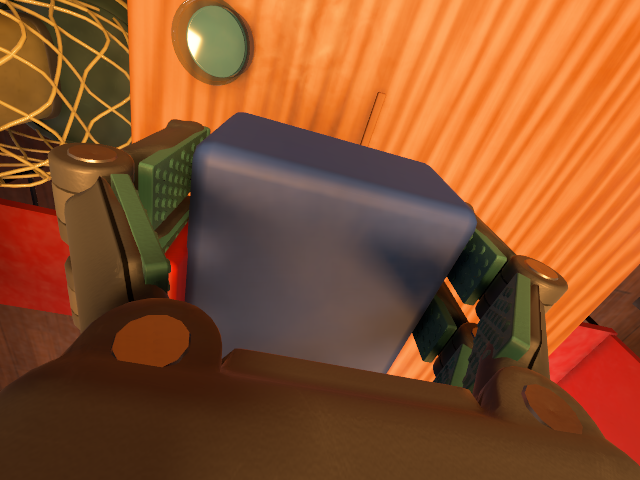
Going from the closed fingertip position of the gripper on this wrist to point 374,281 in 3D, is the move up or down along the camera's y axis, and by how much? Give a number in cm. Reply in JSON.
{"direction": "down", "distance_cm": 2.0}

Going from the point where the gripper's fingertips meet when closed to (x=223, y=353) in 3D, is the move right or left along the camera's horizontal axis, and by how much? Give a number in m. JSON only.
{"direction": "left", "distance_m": 0.037}

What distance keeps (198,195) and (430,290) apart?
0.270ft

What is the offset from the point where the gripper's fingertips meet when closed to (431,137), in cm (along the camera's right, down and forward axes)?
(19.7, -17.3, 41.8)

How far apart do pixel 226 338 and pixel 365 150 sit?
92 millimetres

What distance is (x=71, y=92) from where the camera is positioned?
3.490ft

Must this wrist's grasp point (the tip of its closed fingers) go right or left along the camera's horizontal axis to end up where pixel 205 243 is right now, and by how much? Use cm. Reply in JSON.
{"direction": "left", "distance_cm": 3.4}

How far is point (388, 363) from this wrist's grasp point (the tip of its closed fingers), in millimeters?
65

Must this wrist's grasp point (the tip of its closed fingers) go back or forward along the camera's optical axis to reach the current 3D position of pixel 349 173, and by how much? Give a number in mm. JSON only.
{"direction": "back", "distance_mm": 34}

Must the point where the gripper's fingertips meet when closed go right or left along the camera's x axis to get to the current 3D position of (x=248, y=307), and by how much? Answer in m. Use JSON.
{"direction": "left", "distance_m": 0.024}

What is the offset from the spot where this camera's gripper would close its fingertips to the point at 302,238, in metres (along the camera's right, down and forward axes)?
(-0.004, 0.005, -0.031)

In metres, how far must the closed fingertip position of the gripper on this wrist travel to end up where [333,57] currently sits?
0.447

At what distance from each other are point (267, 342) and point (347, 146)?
0.083 metres

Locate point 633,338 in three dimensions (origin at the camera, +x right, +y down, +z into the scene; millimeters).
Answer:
(2108, 662, 2107)

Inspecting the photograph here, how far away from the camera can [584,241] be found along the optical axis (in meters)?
0.668

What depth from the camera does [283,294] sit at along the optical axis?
0.110 m

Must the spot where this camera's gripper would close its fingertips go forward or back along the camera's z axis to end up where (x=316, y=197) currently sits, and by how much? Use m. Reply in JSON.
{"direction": "back", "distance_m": 0.039}

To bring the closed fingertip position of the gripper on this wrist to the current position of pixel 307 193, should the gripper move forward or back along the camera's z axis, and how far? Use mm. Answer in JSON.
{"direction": "back", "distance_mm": 39}

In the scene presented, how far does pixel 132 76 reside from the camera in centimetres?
48.9

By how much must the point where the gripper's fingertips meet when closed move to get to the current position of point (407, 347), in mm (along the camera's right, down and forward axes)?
(235, 292, 704)
